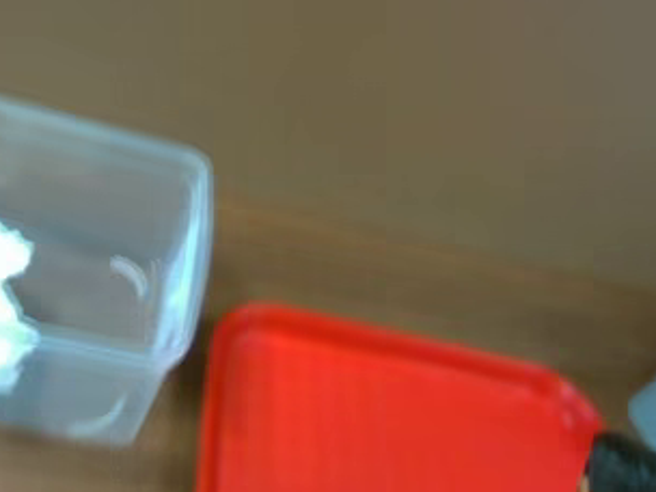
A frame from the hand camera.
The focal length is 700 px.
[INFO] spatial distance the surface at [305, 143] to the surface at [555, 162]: 221 mm
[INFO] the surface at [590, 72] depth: 578 mm
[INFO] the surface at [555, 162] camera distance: 632 mm
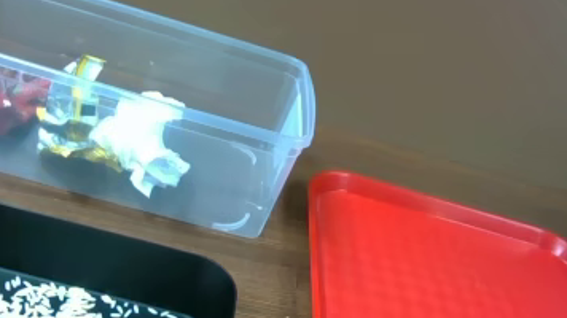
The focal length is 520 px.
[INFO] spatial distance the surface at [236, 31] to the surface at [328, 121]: 157 mm
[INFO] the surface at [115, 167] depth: 367 mm
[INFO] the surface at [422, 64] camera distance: 612 mm
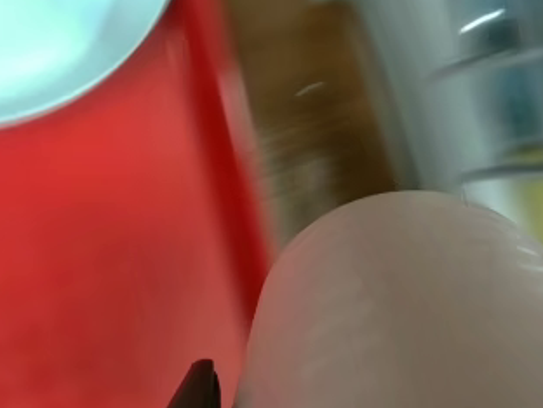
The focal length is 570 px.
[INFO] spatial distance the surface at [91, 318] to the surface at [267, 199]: 95 mm
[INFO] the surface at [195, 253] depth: 243 mm
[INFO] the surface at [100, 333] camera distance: 220 mm
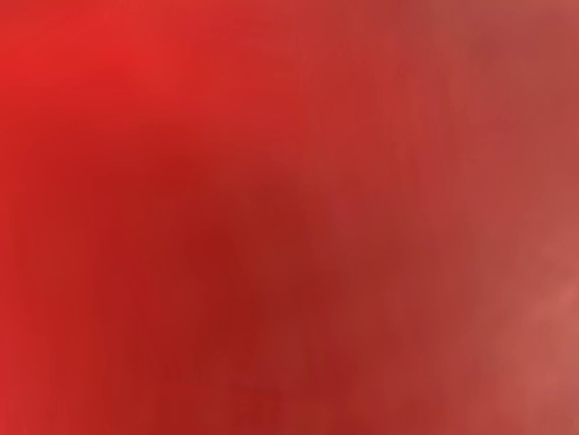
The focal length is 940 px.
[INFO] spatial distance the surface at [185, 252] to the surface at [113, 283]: 15 mm
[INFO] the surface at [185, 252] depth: 178 mm
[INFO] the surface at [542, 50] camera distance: 203 mm
